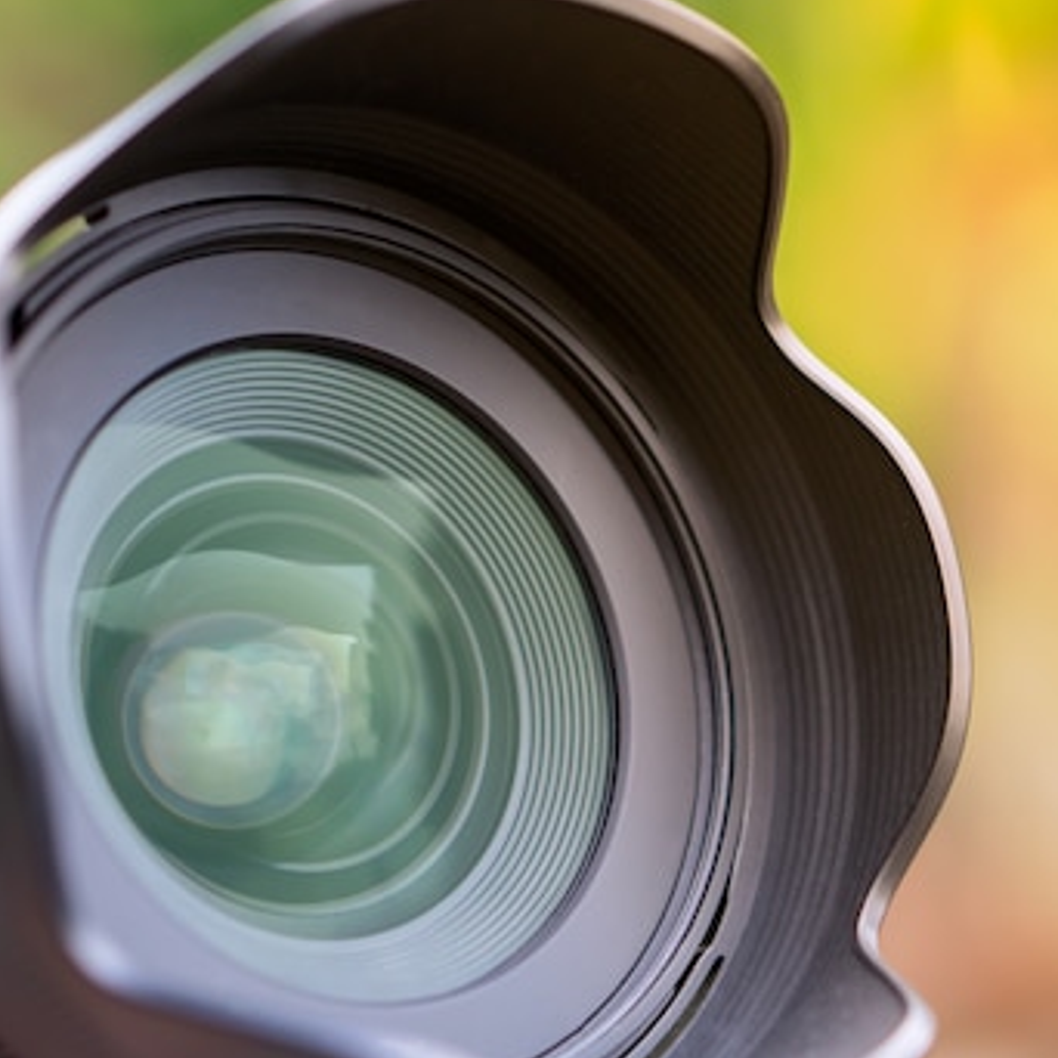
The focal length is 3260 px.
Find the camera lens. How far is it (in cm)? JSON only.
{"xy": [329, 669], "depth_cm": 25.2}
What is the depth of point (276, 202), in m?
0.247
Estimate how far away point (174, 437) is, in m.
0.240
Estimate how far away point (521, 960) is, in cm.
24.4
